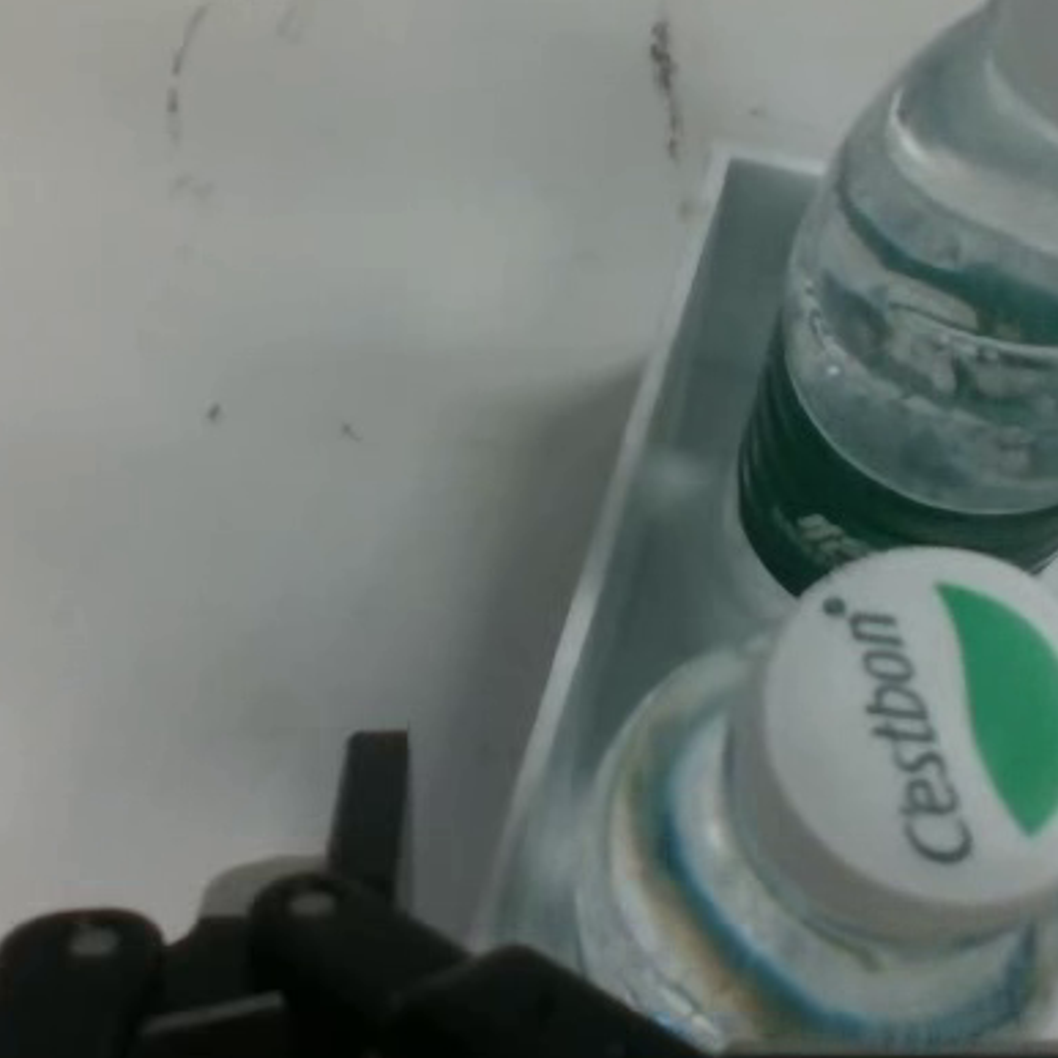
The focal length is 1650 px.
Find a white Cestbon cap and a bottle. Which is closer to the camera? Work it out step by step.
White Cestbon cap: at (936, 758), depth ≈ 13.8 cm
Bottle: at (1026, 247), depth ≈ 20.4 cm
Depths: 13.8 < 20.4
Closer: white Cestbon cap
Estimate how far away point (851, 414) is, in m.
0.244
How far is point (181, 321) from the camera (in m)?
0.380
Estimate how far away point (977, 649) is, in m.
0.141
